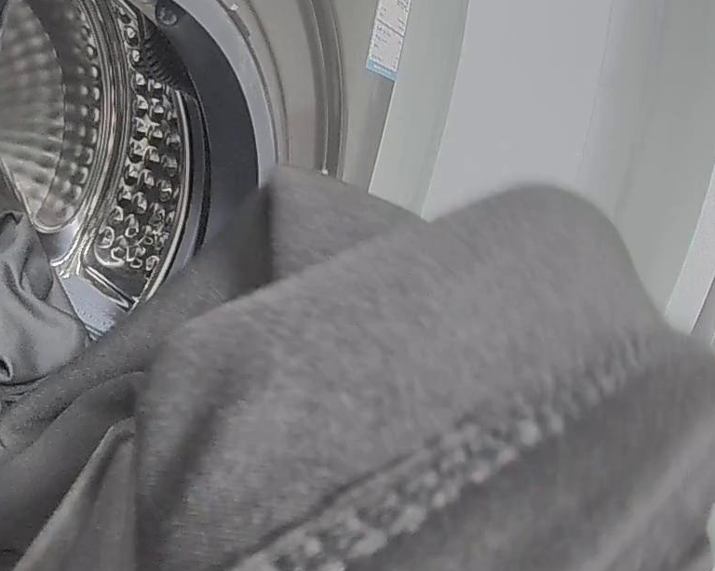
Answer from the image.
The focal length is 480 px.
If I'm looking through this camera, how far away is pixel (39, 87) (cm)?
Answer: Approx. 38.2 cm
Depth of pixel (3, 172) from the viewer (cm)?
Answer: Approx. 37.1 cm
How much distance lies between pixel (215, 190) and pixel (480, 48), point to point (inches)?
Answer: Approx. 96.8 in
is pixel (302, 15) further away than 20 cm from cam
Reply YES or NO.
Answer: YES
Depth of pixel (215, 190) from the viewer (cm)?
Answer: Approx. 30.1 cm
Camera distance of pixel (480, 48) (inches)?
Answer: Approx. 93.2 in
